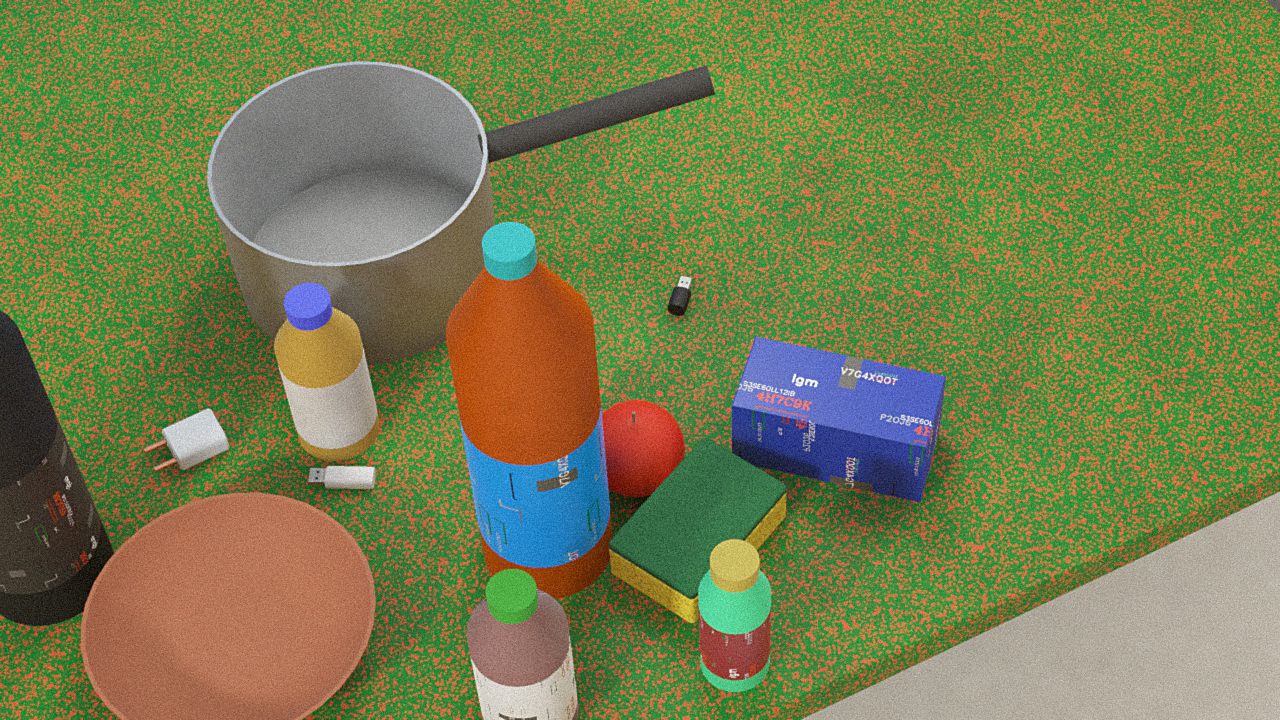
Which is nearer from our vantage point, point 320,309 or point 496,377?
point 496,377

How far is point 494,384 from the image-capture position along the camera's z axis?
1228 mm

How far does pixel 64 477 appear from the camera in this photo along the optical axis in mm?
1335

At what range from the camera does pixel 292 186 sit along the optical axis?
1631mm

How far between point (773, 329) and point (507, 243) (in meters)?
0.40

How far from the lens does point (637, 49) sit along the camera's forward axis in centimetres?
173.1

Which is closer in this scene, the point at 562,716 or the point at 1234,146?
the point at 562,716

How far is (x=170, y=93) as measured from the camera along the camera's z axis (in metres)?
1.72

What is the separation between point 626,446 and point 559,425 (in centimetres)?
15.6

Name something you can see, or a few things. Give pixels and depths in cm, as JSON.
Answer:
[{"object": "bowl", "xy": [229, 613], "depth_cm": 140.7}, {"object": "sponge", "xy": [695, 524], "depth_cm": 139.8}]

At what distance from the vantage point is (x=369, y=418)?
147.5cm

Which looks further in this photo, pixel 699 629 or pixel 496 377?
pixel 699 629

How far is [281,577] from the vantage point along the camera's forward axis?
4.663 ft

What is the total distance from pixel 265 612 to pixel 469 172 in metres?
0.38

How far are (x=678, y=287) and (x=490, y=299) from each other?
14.41 inches

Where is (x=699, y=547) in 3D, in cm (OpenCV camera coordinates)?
(3.9, 12.3, 138.7)

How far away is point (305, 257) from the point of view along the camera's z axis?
1.60 meters

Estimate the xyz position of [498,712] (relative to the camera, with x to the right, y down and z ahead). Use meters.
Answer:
(-0.087, 0.217, 1.302)
